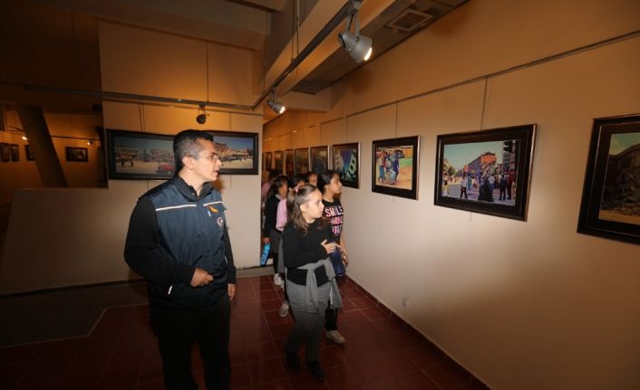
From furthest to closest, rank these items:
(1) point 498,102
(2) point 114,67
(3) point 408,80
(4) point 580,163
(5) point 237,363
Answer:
(2) point 114,67, (3) point 408,80, (5) point 237,363, (1) point 498,102, (4) point 580,163

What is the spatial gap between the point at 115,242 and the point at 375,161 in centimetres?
424

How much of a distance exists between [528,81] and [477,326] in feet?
6.80

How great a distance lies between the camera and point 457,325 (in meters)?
2.61

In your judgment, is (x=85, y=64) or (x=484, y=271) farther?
(x=85, y=64)

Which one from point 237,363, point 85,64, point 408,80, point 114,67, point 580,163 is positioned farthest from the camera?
point 85,64

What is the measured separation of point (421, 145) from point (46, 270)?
556 centimetres

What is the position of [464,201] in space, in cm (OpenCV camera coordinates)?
(134, 6, 247)

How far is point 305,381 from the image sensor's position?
2443 mm

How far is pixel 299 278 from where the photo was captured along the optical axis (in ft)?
7.35

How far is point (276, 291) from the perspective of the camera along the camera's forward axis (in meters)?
4.18

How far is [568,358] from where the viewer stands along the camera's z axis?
1804 millimetres

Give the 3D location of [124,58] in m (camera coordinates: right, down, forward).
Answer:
(-2.90, -2.03, 3.95)

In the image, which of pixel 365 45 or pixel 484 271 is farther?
pixel 484 271

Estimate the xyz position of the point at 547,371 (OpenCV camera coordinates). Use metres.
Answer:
(1.64, 1.27, 1.91)

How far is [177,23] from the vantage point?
10.6ft

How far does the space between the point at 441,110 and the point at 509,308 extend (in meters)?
1.89

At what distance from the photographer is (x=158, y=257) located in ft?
5.22

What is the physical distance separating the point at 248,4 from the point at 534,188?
3.60 metres

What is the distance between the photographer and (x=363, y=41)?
5.59ft

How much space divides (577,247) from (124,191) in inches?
211

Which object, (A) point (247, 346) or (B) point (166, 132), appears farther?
(B) point (166, 132)

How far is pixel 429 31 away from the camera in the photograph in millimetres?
2816
